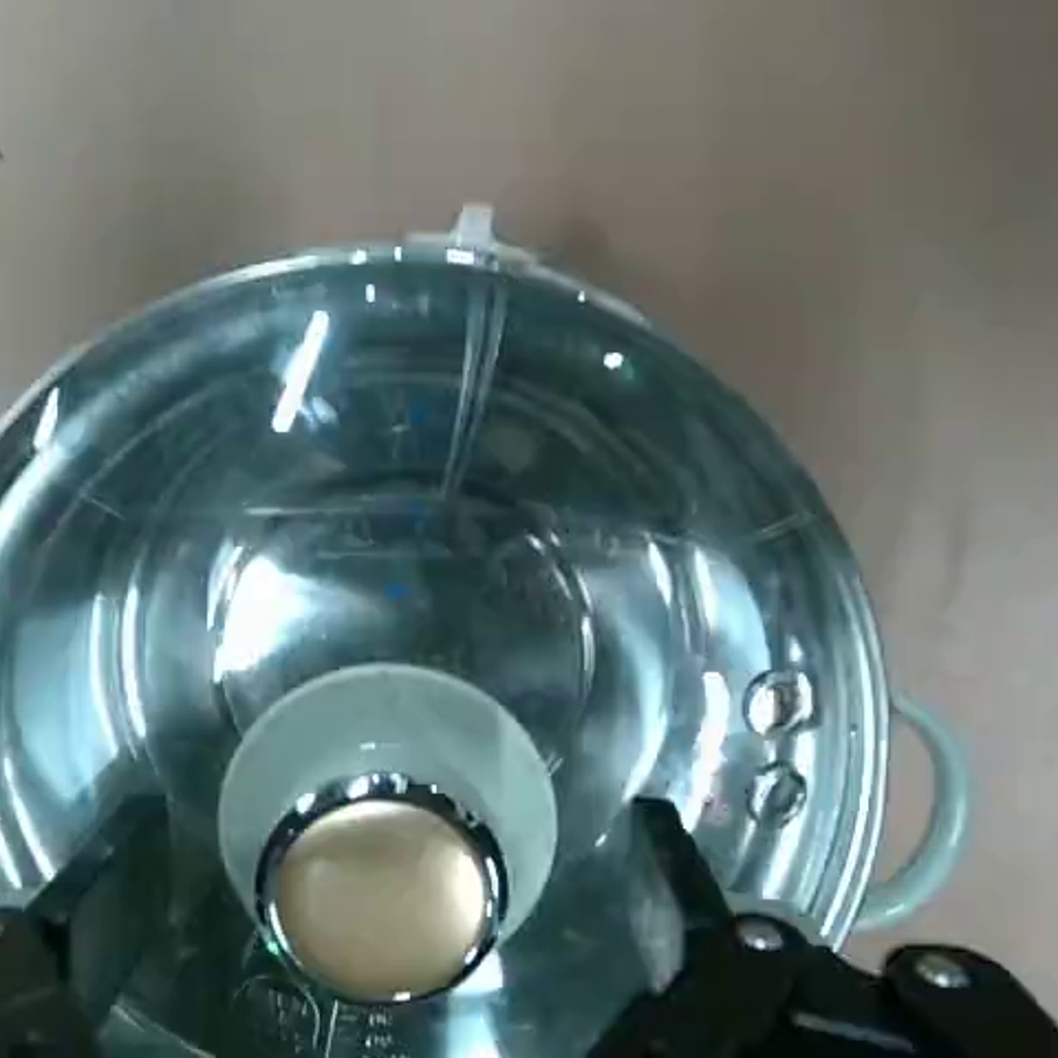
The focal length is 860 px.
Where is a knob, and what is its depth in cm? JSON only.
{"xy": [380, 871], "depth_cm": 13.2}
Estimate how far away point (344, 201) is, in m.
0.317
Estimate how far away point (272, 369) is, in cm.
20.4
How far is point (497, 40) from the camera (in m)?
0.310
